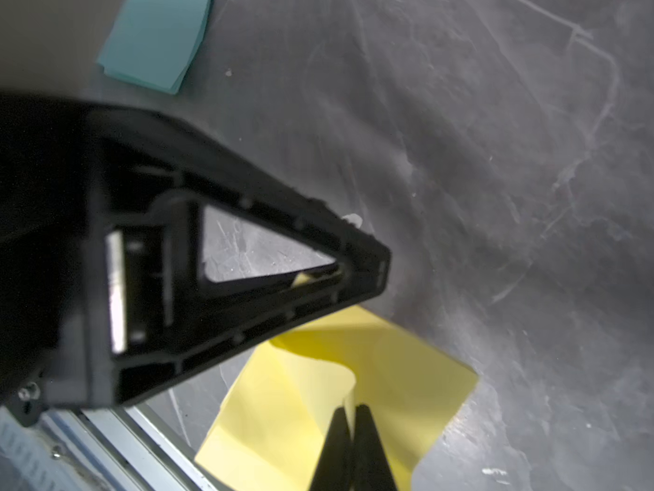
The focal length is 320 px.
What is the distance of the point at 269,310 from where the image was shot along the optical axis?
0.301ft

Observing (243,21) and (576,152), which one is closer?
(576,152)

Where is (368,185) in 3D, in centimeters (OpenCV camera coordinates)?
(2.4, -3.2, 18.0)

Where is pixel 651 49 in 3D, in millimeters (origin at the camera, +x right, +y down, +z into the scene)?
(147, -83, 135)

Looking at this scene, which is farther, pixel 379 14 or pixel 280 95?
pixel 280 95

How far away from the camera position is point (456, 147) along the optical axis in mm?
164

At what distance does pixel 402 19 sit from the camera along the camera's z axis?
0.17 meters

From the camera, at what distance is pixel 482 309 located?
16.4cm

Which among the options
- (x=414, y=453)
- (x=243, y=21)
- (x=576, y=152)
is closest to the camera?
(x=414, y=453)

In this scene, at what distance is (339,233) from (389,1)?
14.8cm

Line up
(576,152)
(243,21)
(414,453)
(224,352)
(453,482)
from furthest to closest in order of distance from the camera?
1. (243,21)
2. (453,482)
3. (576,152)
4. (414,453)
5. (224,352)

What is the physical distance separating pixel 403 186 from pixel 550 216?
0.07m

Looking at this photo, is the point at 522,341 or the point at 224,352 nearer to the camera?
the point at 224,352

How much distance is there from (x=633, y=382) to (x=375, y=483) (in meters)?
0.16

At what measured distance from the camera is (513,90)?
0.15 m

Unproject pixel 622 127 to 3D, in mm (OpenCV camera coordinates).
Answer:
(138, -51, 140)

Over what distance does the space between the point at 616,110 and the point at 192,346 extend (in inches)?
7.79

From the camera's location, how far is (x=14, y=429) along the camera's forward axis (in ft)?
0.95

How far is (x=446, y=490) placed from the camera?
6.89 inches

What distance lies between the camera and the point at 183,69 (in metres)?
0.21

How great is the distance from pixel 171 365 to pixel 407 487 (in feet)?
0.34

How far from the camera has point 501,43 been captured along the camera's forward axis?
155 mm

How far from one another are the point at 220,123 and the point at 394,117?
4.45 inches
